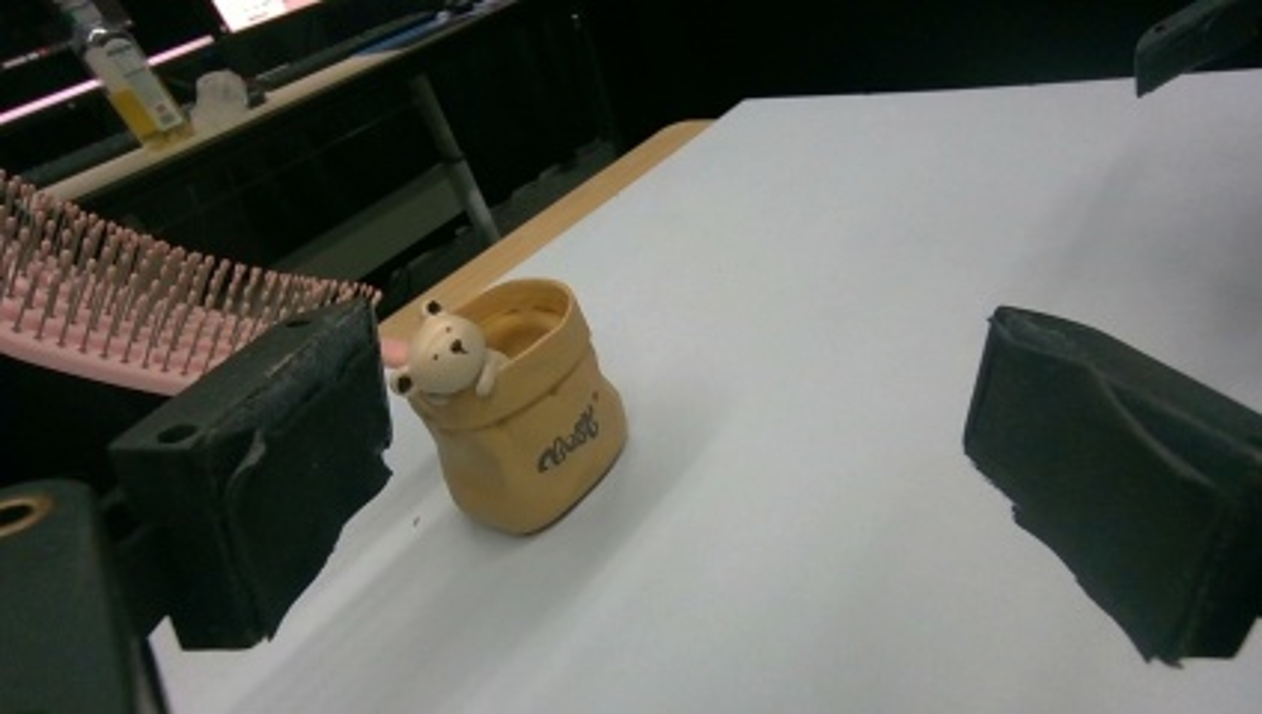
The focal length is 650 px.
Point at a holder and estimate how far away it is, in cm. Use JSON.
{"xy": [525, 415], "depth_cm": 24.1}
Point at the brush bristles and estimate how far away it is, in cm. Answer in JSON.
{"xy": [135, 304], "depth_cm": 19.6}
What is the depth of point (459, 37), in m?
1.176
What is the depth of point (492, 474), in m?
0.248
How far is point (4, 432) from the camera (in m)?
1.347
